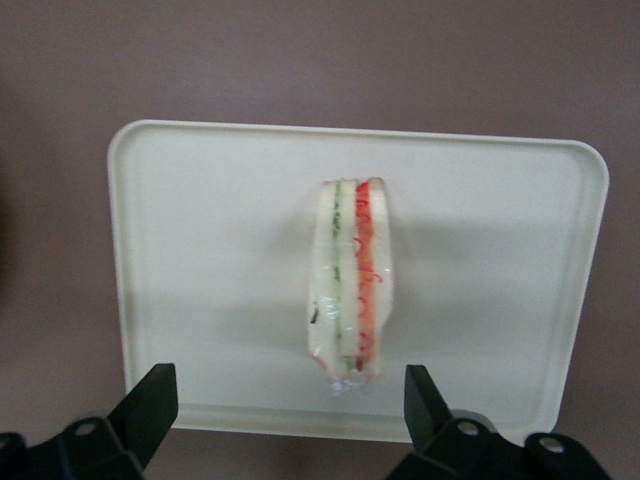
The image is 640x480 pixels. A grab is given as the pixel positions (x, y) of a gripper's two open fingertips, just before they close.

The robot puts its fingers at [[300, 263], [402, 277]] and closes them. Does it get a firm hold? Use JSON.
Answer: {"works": true}

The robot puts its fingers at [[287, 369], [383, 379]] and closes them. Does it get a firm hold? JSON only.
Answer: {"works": false, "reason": "slips"}

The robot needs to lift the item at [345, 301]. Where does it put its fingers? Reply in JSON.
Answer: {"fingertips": [[296, 281], [405, 284]]}

